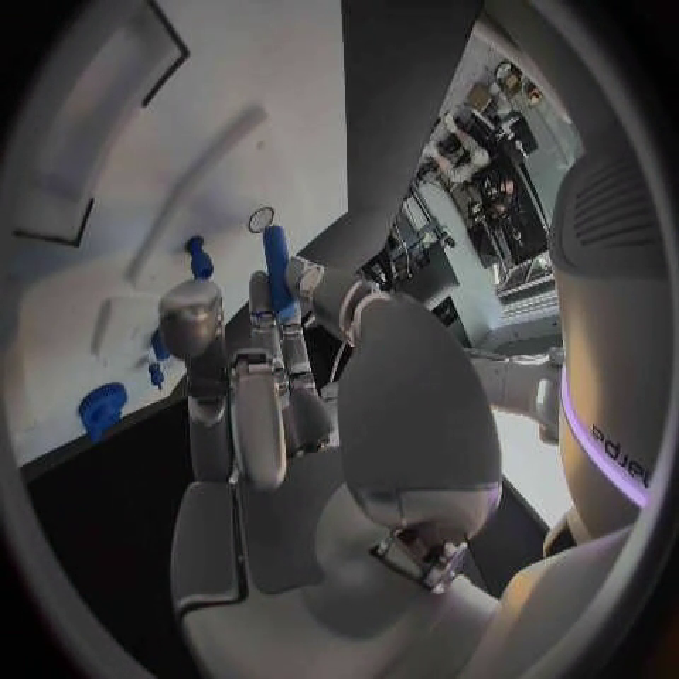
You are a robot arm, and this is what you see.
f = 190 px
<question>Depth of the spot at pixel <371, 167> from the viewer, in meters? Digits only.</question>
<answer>0.174</answer>
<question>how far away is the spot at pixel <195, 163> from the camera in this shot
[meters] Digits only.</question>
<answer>0.061</answer>
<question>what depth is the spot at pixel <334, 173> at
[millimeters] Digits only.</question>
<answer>144</answer>
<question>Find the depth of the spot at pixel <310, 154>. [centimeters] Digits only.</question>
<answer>11.1</answer>
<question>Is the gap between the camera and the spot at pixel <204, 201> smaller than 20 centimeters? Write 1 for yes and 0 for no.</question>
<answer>1</answer>
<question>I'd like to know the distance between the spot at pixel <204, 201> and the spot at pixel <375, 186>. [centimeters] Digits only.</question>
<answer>20.9</answer>
